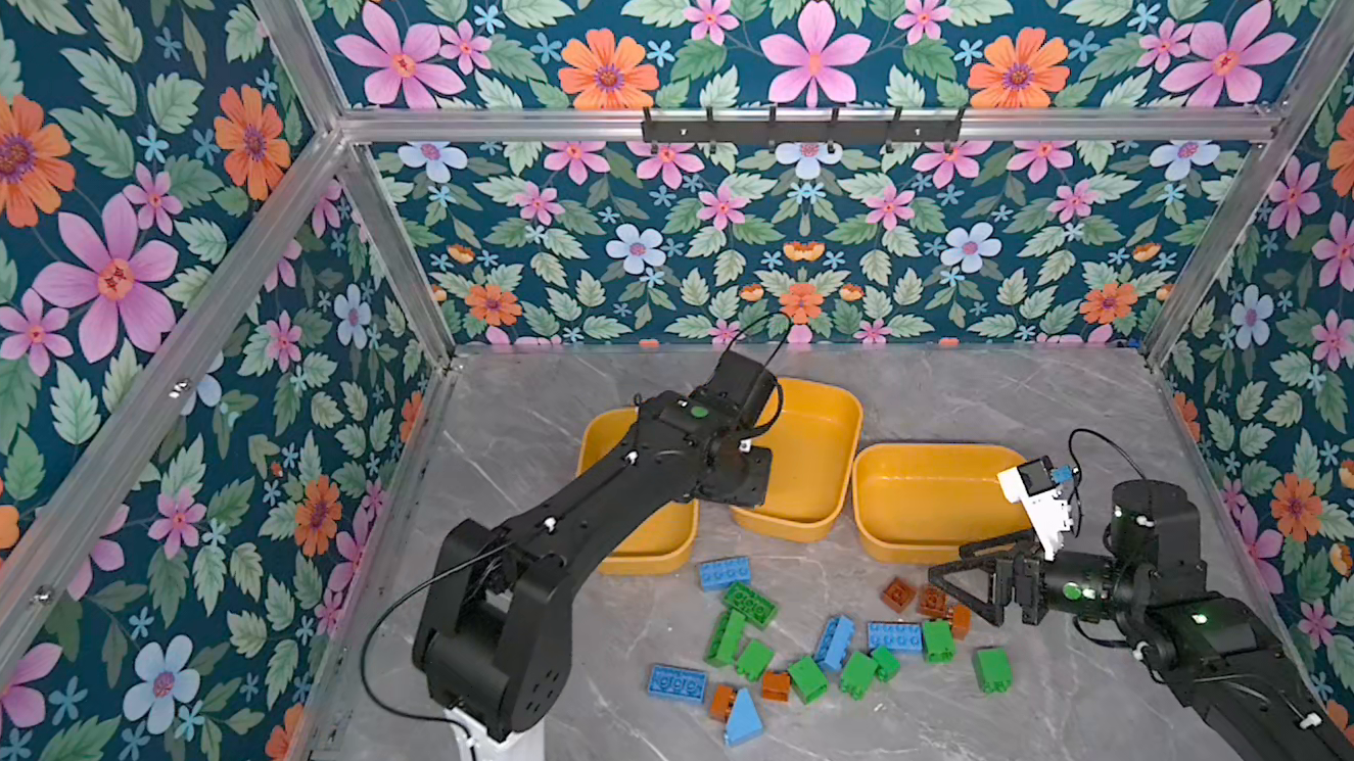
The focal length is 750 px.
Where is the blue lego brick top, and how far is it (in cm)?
(719, 574), 95.6 cm
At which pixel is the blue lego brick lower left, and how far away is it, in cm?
(692, 687), 86.3 cm
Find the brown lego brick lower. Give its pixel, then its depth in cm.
(777, 684), 87.5 cm
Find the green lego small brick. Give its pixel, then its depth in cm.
(858, 668), 86.9 cm
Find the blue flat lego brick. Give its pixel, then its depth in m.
(895, 636), 0.898 m
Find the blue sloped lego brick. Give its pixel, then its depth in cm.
(743, 725), 83.0 cm
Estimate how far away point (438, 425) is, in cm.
115.8
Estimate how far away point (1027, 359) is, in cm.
121.9
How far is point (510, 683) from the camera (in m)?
0.487
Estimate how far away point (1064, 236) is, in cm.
110.2
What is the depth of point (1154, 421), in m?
1.131
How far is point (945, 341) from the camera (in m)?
1.256
